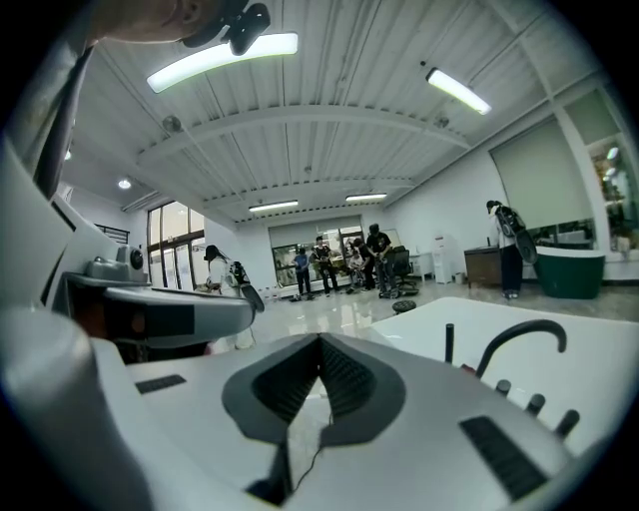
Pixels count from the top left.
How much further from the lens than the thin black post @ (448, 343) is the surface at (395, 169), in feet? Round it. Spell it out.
Nine feet

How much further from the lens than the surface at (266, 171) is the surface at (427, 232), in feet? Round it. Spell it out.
Four feet

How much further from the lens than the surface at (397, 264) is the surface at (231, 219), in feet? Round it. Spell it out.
Two feet

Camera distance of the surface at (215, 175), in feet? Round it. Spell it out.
Seven feet

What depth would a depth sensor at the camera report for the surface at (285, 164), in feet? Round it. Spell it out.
Eight feet

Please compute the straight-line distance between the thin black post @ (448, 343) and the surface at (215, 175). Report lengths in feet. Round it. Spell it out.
Eleven feet

